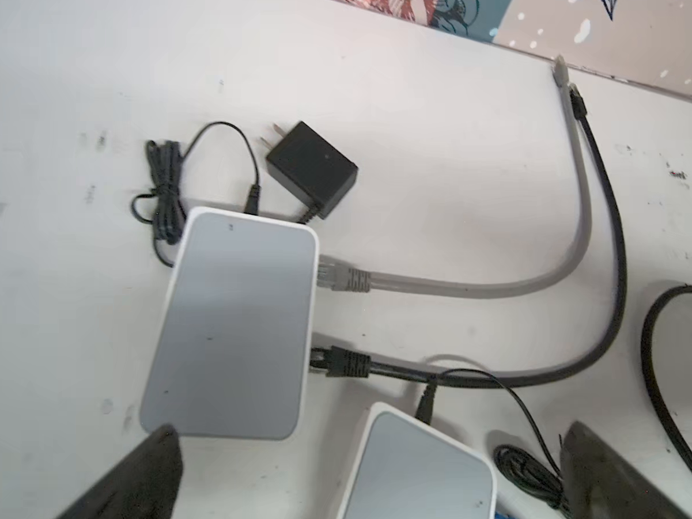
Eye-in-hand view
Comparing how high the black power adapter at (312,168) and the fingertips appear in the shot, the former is higher.
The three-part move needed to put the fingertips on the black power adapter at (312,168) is 3.2 cm to the left, 0.5 cm up and 16.9 cm forward.
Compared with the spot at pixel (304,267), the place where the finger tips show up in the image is lower.
